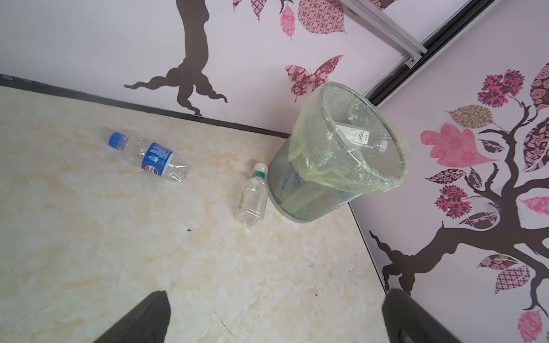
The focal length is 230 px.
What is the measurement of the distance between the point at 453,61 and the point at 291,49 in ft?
1.547

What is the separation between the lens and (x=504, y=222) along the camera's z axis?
54.7 centimetres

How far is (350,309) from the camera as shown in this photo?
0.601 meters

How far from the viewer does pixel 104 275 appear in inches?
14.67

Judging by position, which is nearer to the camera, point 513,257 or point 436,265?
point 513,257

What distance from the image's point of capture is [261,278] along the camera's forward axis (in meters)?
0.513

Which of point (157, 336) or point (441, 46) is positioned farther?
point (441, 46)

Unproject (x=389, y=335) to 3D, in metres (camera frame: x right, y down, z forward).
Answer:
(0.046, 0.062, 0.091)

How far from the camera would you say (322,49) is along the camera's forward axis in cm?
63.8

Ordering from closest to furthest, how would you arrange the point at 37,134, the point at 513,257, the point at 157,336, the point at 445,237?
1. the point at 157,336
2. the point at 37,134
3. the point at 513,257
4. the point at 445,237

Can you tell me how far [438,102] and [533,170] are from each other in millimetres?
272

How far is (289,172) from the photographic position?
0.570 m

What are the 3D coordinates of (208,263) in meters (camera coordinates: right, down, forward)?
(-0.136, 0.177, 0.469)

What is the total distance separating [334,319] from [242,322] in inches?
9.80

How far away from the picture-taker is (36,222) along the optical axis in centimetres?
36.1

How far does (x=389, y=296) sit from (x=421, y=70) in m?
0.833

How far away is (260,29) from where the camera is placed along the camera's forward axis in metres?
0.543

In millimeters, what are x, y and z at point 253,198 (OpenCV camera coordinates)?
(-49, 60, 546)

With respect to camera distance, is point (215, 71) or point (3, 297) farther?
point (215, 71)

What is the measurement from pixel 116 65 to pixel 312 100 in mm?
440

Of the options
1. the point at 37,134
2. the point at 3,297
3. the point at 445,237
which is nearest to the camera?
the point at 3,297

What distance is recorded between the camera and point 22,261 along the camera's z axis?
1.091ft

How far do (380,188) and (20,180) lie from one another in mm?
629
